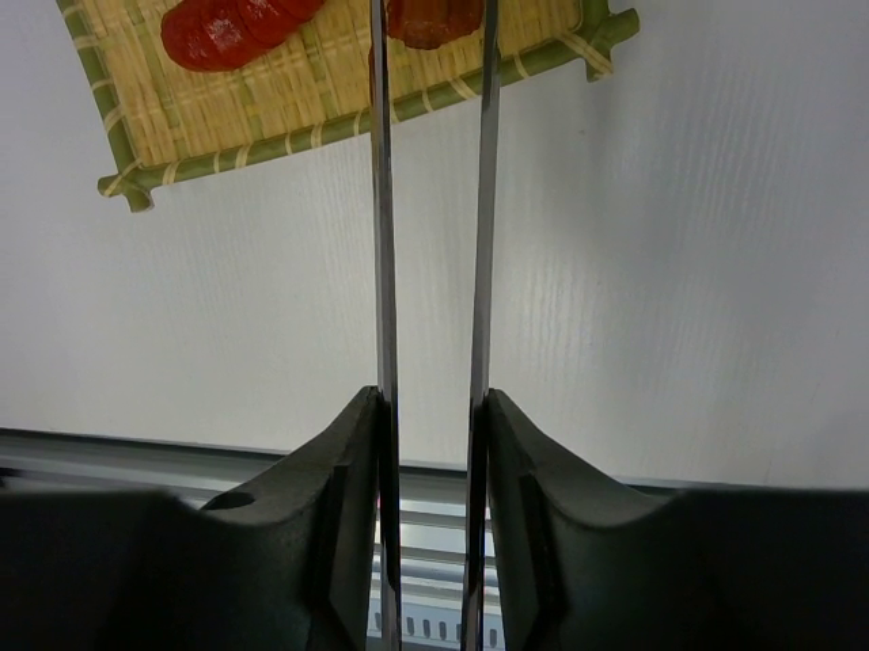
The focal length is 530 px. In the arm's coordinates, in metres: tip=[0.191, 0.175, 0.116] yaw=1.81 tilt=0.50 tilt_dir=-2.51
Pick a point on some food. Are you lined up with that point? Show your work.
Food: at (421, 23)
Going straight down, the gripper lands at: (483, 286)
Error right in the image ~ -0.020 m
Error up in the image ~ 0.103 m
Image right, in the arm's axes = (cos(yaw), sin(yaw)) = (cos(1.81), sin(1.81)) = (-0.237, 0.972)
Image up, in the arm's axes = (-sin(yaw), cos(yaw)) = (-0.972, -0.237)
Move = error right * image right + error up * image up = -0.020 * (-0.237, 0.972) + 0.103 * (-0.972, -0.237) = (-0.095, -0.044) m
Goal = tip + move = (0.191, 0.175) + (-0.095, -0.044) = (0.096, 0.131) m
Length of the move = sqrt((-0.095)**2 + (-0.044)**2) = 0.105 m
Lined up (within 0.02 m)? 0.105 >= 0.02, so no
